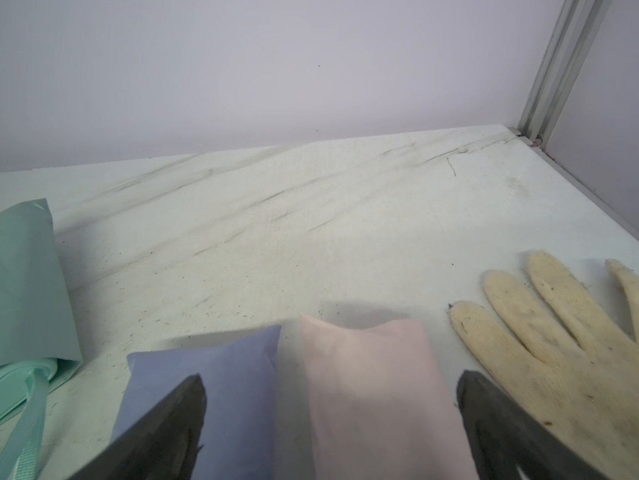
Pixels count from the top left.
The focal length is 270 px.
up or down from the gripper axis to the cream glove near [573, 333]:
down
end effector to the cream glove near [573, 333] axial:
0.061 m
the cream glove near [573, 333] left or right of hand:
right
